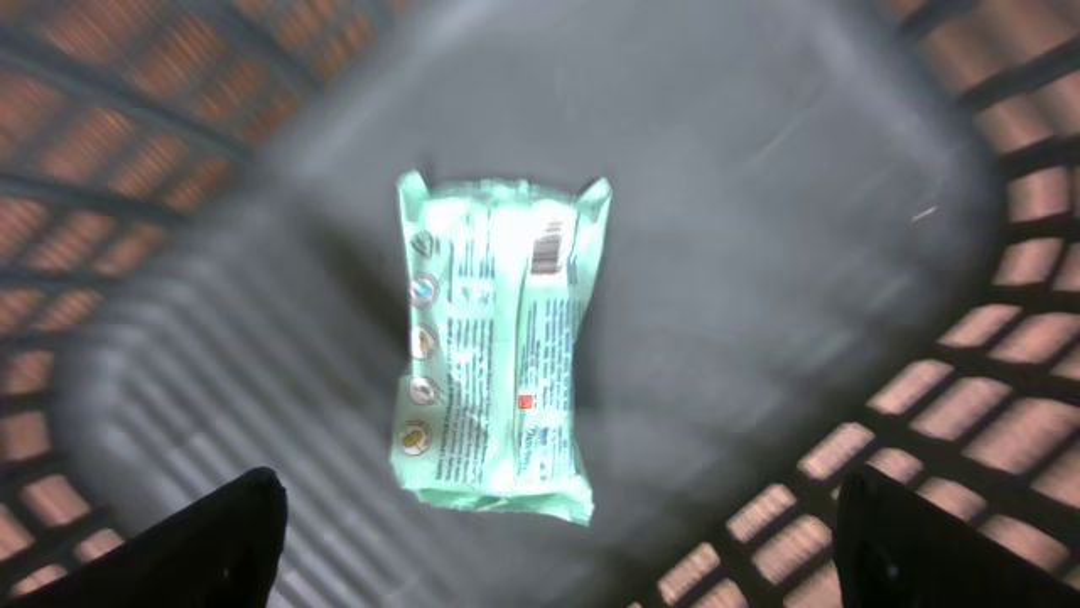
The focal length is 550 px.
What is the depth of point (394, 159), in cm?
22.2
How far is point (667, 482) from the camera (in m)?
0.231
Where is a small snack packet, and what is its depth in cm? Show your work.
Position in the image: (503, 237)
Edges: (493, 510), (505, 181)
Size in pixels = √((505 − 493)² + (510 − 181)²) = 329 px
Real size ≈ 12.8 cm
Depth = focal length × real size ÷ size in pixels = 550 × 12.8 ÷ 329 = 21.4 cm
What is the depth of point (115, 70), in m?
0.141
